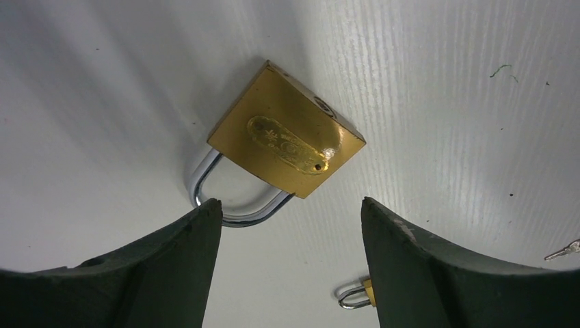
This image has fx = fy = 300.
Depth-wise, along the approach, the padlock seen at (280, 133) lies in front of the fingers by two centimetres.
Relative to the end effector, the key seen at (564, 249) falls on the right.
